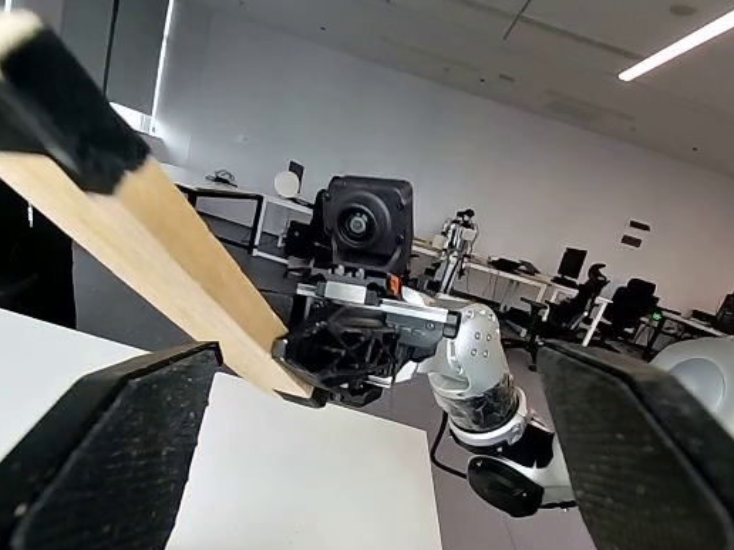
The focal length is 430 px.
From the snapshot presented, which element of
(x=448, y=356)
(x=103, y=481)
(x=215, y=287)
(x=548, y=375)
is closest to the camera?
(x=103, y=481)

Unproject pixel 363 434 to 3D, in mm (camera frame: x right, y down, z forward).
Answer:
(-5, 235, 614)

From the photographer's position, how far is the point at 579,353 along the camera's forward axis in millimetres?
83

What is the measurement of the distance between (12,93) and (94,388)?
6.4 centimetres

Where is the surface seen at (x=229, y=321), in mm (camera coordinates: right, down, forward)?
(-53, 18, 164)

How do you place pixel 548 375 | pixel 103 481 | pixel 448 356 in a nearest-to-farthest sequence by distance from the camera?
1. pixel 103 481
2. pixel 548 375
3. pixel 448 356

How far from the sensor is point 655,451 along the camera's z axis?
0.189 feet

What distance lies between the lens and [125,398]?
0.063 meters

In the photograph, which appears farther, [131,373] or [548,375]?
[548,375]

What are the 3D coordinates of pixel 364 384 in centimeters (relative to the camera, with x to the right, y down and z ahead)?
(-0.1, 5.4, 20.9)

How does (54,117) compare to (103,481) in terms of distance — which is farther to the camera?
(54,117)

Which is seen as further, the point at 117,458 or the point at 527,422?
the point at 527,422

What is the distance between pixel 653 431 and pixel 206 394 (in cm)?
8.1

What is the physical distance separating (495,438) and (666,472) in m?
0.298

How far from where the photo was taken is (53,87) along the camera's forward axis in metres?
0.093

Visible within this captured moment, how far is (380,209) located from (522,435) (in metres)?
0.235

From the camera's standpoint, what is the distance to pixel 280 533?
39.7cm

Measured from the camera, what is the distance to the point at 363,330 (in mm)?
211

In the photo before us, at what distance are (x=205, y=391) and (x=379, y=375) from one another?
0.131 meters

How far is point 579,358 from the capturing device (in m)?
0.081

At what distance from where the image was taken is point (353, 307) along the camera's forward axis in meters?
0.219

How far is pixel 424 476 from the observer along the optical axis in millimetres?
562

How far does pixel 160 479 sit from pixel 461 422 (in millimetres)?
298
